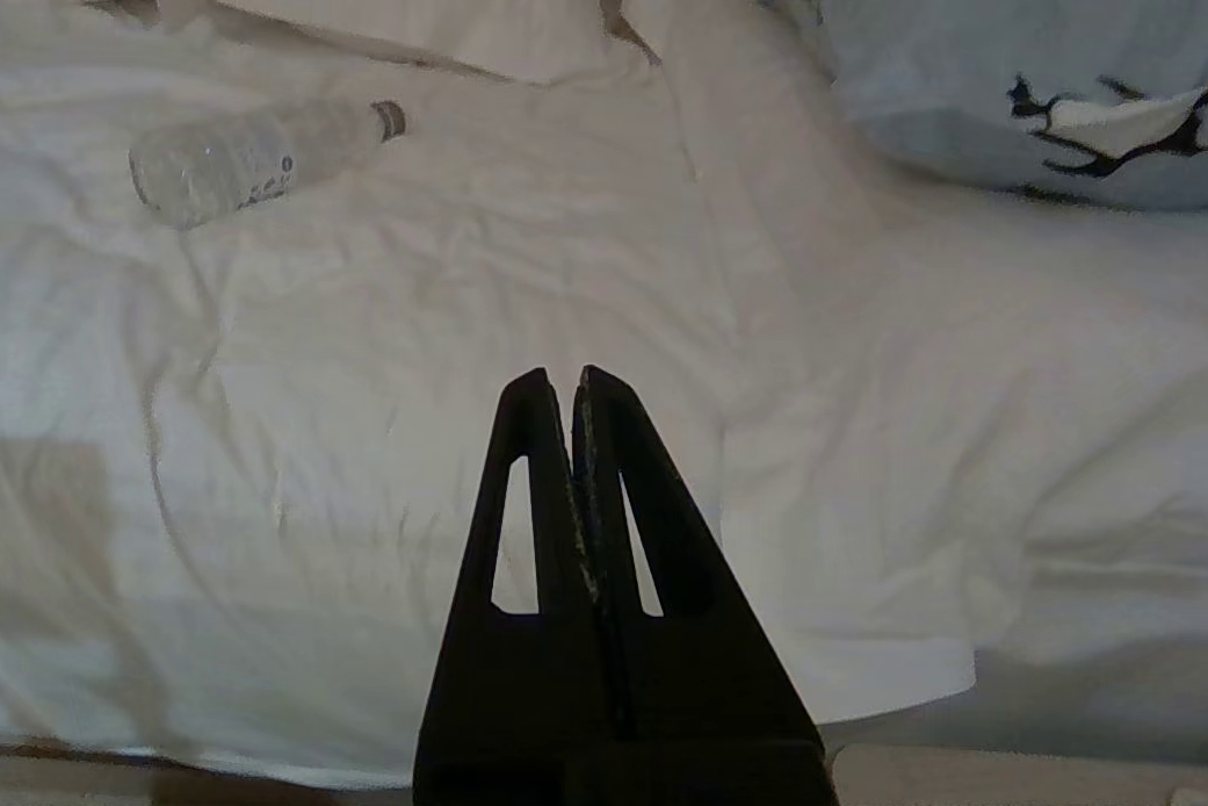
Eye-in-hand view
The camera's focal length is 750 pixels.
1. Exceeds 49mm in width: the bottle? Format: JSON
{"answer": true}
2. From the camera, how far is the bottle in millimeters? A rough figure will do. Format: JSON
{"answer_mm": 520}
